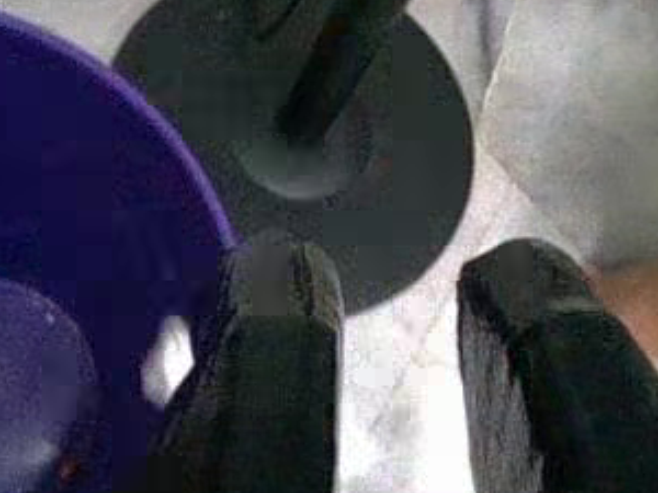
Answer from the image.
shallower of point (549, 406) and point (264, 112): point (549, 406)
shallower of point (373, 152) and point (624, 79): point (373, 152)
point (373, 152) ↔ point (264, 112) distance: 9.3 centimeters
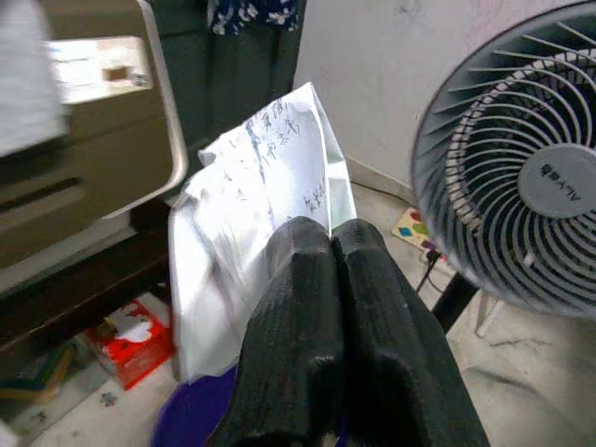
shallower of point (4, 182) and point (370, 279): point (370, 279)
shallower of point (558, 150) and point (142, 249): point (558, 150)
point (247, 141) ↔ point (460, 227) distance: 31.6 centimeters
